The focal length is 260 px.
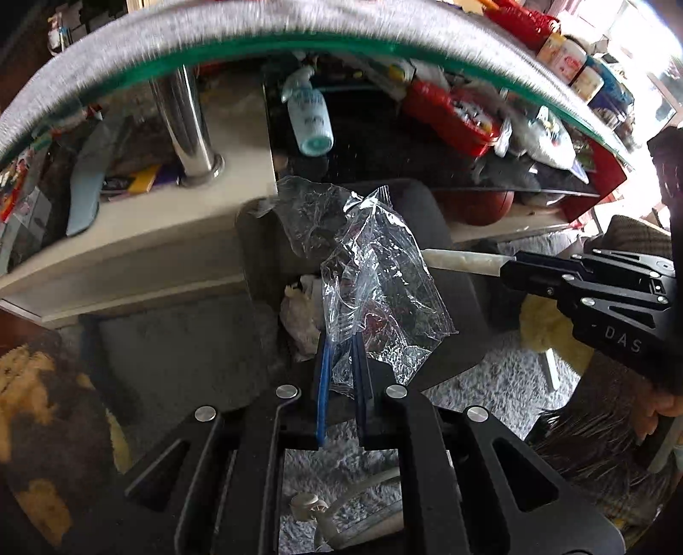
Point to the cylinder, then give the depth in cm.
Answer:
[186, 128], 16.5 cm

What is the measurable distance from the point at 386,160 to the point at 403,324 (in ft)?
0.700

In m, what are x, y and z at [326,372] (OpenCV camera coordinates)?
(-0.006, 0.035, 0.090)

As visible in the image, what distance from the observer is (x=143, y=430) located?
28.9cm

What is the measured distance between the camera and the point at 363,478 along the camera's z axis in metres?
0.335

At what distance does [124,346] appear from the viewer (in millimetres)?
329

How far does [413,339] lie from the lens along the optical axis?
0.496ft

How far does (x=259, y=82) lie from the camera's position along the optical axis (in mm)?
301

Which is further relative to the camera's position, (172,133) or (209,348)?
(209,348)

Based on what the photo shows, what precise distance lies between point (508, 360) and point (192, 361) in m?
0.595

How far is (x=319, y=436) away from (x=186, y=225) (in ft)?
0.726

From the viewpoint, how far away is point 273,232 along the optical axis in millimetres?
208

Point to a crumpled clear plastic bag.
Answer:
[371, 273]

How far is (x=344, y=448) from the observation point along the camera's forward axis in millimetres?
352

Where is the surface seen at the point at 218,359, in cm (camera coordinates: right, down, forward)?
(-19.3, 13.2, 36.4)

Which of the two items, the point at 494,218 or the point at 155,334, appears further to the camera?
the point at 494,218

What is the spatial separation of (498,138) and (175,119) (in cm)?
40.3

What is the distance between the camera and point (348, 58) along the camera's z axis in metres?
0.291

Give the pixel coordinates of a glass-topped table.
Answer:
[298, 41]

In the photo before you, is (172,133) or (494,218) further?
(494,218)
